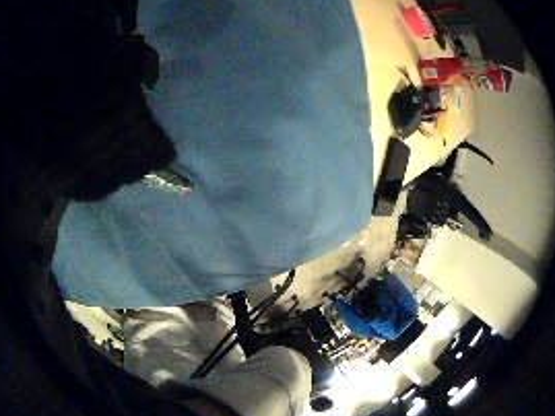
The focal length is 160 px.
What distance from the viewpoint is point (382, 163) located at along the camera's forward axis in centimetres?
21.5

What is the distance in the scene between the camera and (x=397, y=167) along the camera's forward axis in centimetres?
21.2

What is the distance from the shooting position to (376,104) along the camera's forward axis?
0.160 metres

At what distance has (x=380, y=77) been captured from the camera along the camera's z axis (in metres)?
0.142

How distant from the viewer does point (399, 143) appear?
7.58 inches
